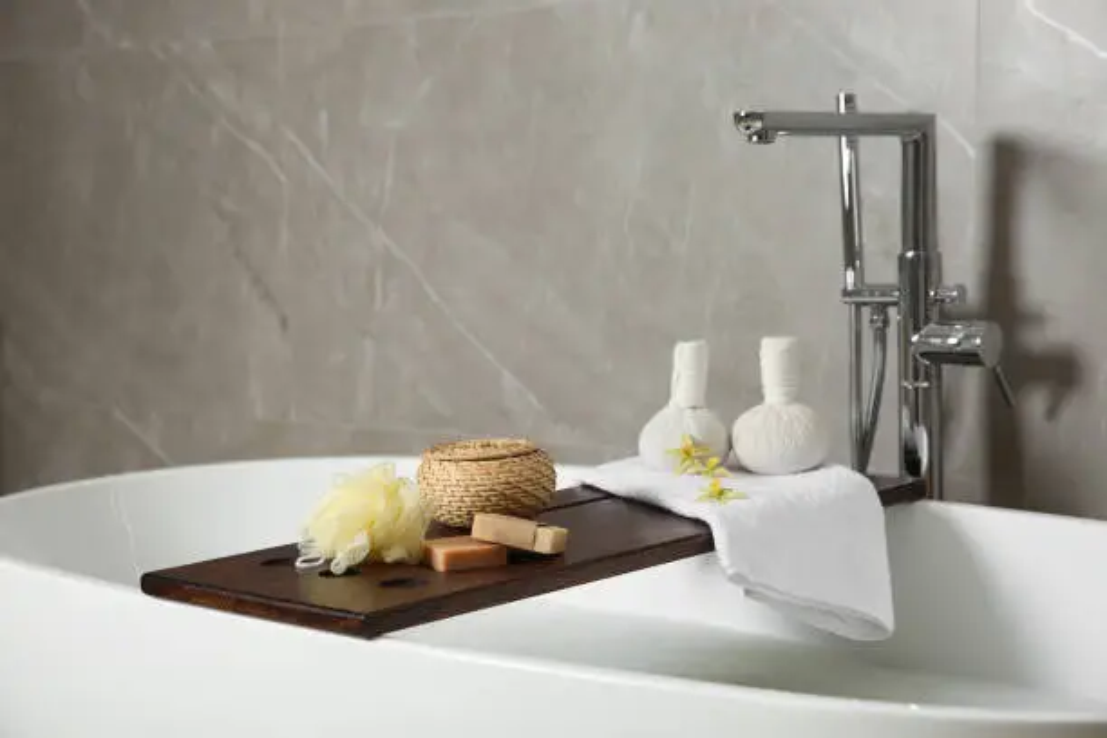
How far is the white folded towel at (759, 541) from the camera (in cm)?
250.5
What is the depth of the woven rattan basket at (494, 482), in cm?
241.9
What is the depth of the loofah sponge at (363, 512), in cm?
228.6
